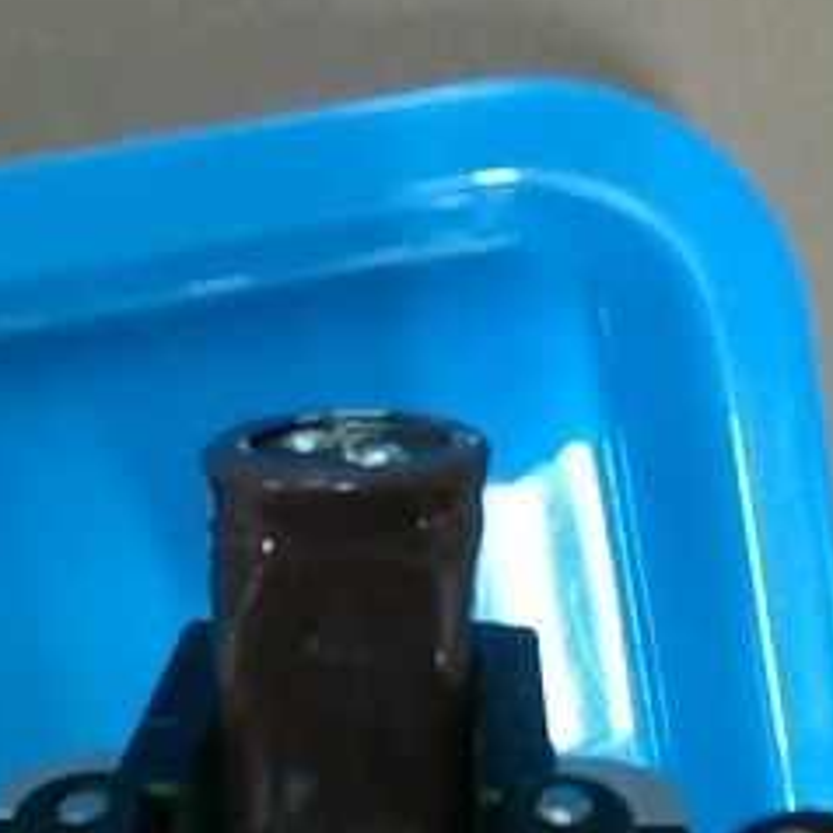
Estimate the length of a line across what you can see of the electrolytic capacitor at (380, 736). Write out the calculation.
Real span: about 2.4 cm
Opposite edges: (222, 736), (470, 736)
Apparent span = 470 - 222 = 248 px
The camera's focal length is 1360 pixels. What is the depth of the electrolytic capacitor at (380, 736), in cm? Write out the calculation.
Depth = focal length * real span / apparent span = 1360 * 2.4 / 248 = 13.2 cm
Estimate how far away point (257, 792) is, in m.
0.131
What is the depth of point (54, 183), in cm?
15.9
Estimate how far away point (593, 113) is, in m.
0.164
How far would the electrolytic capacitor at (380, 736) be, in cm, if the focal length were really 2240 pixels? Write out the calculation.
Depth = focal length * real span / apparent span = 2240 * 2.4 / 248 = 21.7 cm
